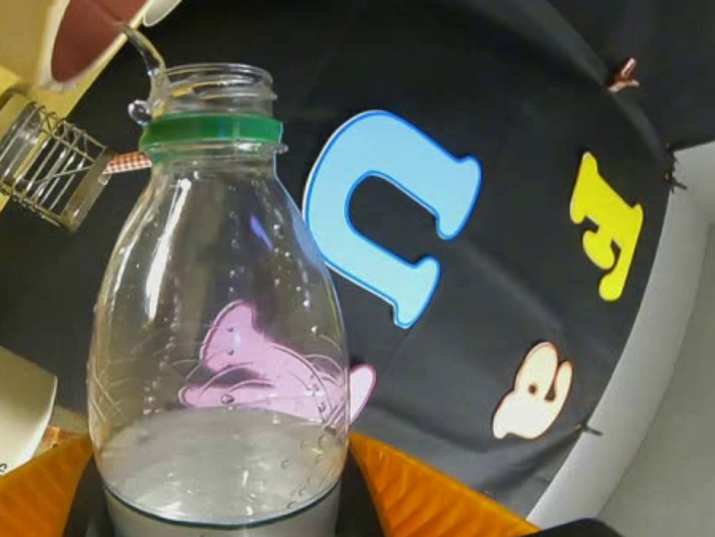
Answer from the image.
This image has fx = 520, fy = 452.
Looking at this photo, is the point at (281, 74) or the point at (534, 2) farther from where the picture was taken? the point at (534, 2)
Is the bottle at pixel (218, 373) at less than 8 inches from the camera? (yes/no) yes
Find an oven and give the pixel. not found
